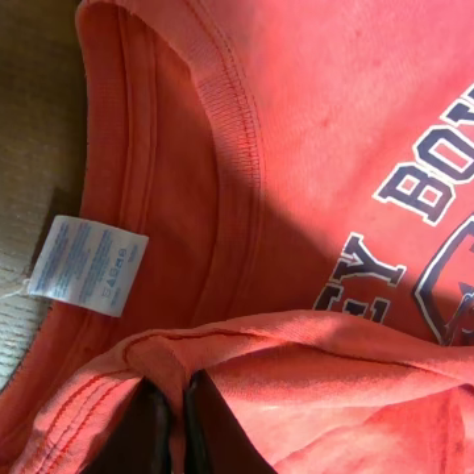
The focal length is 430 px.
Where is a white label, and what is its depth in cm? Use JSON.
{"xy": [87, 263], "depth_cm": 15.2}
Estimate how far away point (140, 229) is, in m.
0.16
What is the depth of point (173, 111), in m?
0.15
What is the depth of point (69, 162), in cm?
14.9
